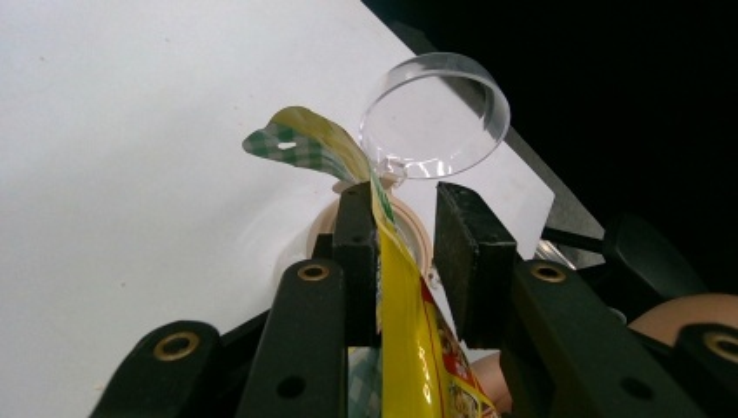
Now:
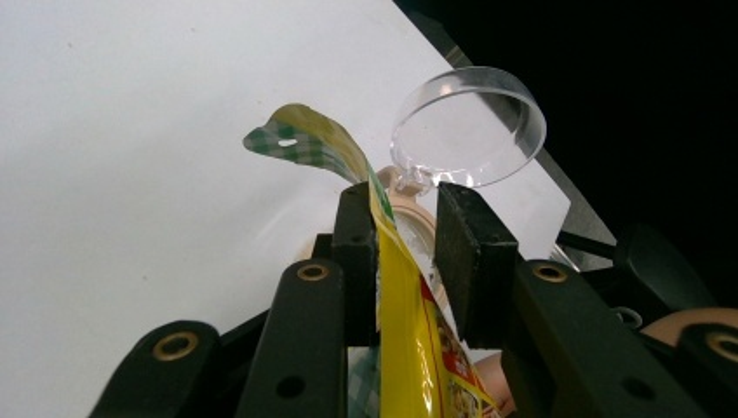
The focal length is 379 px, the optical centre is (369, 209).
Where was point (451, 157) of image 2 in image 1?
[422, 146]
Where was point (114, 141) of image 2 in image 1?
[89, 151]
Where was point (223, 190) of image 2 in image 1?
[202, 195]
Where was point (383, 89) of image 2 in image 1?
[361, 91]
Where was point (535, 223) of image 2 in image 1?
[519, 216]
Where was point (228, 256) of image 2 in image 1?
[209, 261]
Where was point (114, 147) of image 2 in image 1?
[89, 156]
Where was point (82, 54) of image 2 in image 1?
[55, 67]
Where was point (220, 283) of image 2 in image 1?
[201, 287]
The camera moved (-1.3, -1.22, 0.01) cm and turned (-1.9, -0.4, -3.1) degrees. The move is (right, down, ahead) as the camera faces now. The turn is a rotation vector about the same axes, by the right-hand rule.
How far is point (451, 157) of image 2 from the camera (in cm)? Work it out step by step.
In image 1: (422, 146)
Lens distortion: small
Corrected for the turn = (422, 146) rotated by (1.9, 0.4, 3.1) degrees = (429, 136)
Parallax in x = 429 - 451 = -22 px
Pixels from centre = 429 - 369 = 60 px
Depth = (focal length * move right - pixels from centre * move ahead) / parallax = (379 * (-1.3) - 60 * 0.01) / (-22) = (-492.7 - 0.6) / (-22) = -493.3 / (-22) = 22.4 cm
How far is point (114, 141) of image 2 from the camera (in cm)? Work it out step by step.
In image 1: (89, 151)
Lens distortion: small
Corrected for the turn = (89, 151) rotated by (1.9, 0.4, 3.1) degrees = (95, 123)
Parallax in x = 95 - 114 = -19 px
Pixels from centre = 95 - 369 = -274 px
Depth = (focal length * move right - pixels from centre * move ahead) / parallax = (379 * (-1.3) - (-274) * 0.01) / (-19) = (-492.7 - (-2.74)) / (-19) = -489.96 / (-19) = 25.8 cm
